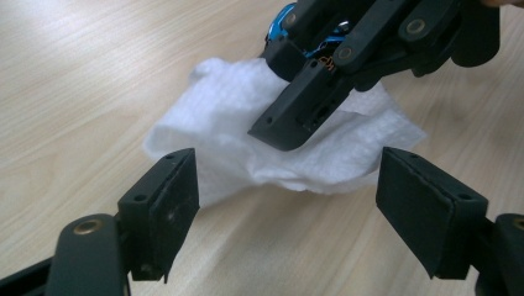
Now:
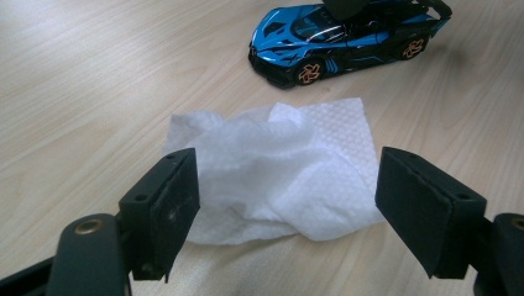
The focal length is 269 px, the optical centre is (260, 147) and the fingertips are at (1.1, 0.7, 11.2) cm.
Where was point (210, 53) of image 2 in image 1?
[228, 45]
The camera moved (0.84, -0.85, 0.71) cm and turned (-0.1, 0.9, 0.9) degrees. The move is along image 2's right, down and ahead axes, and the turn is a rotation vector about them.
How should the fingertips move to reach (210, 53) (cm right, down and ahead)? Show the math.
In image 1: (228, 45)
Lens distortion: small
Corrected for the turn = (228, 45) rotated by (0.1, -0.9, -0.9) degrees = (222, 45)
Shift in x = 222 − 210 = 12 px
Pixels from centre = 222 − 260 = -38 px
Depth = (focal length × move right − pixels from centre × move ahead) ÷ shift = (269 × 0.84 − (-38) × 0.71) ÷ 12 = (225.96 − (-26.98)) ÷ 12 = 252.94 ÷ 12 = 21.1 cm
Right of the camera = (x − centre x) × depth ÷ focal length = (210 − 260) × 21.1 ÷ 269 = -3.9 cm
Down from the camera = (y − centre y) × depth ÷ focal length = (53 − 147) × 21.1 ÷ 269 = -7.4 cm
From the fingertips = (right, down, depth) − fingertips = (-3.9, -7.4, 21.1) − (1.1, 0.7, 11.2) = (-5.0, -8.1, 9.9) cm
Between the fingers? no
